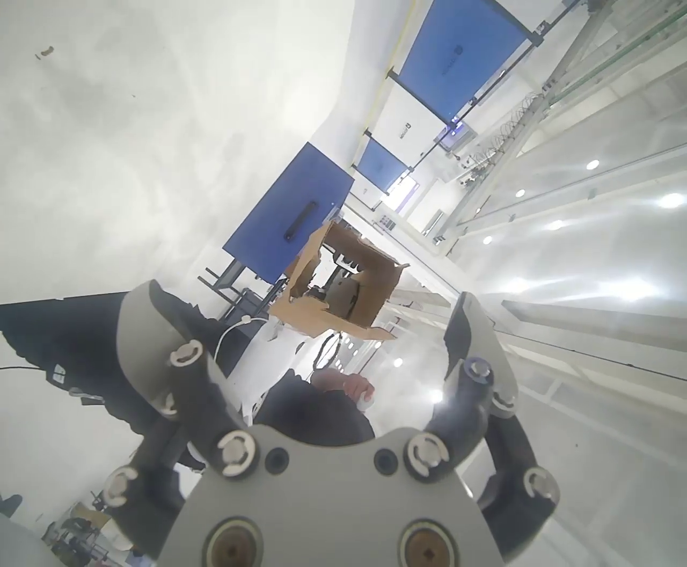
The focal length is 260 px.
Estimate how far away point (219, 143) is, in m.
0.359
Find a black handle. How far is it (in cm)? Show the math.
Position in the image: (311, 205)
Endpoints: (285, 239), (315, 201)
Apparent size = sqrt((315 - 285)^2 + (239 - 201)^2) = 48 px
True size: about 13.9 cm
Depth = focal length * true size / apparent size = 260 * 13.9 / 48 = 75.3 cm
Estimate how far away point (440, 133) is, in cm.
361.3
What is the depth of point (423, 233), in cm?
679.0
